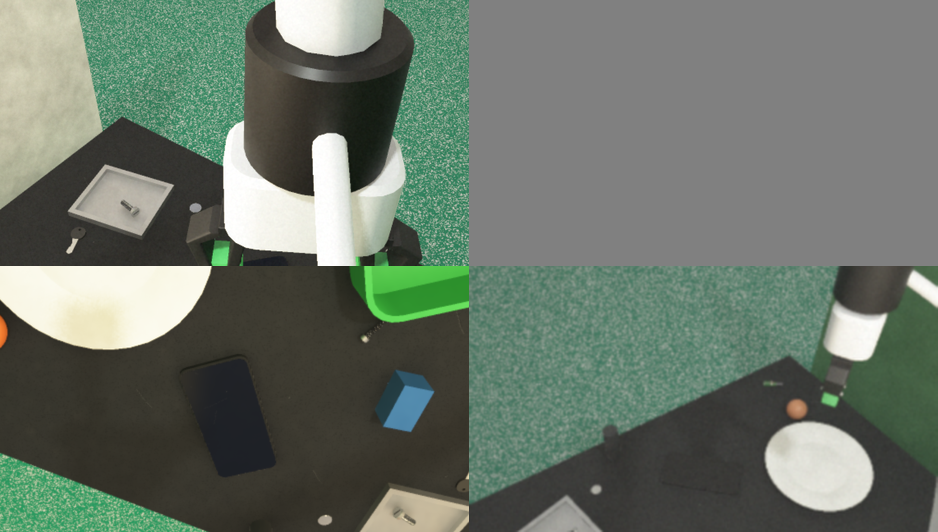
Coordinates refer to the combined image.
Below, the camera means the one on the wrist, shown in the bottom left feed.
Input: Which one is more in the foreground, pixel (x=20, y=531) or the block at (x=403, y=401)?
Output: The block at (x=403, y=401) is closer to the camera.
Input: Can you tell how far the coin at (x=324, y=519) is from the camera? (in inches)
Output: 23.3 inches, roughly.
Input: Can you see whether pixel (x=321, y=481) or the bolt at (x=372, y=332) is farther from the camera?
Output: Pixel (x=321, y=481), I'd say.
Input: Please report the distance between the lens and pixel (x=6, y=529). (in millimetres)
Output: Maybe 1500 millimetres.
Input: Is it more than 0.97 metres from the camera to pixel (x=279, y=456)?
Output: No.
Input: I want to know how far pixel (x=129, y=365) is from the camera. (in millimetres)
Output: About 462 millimetres from the camera.
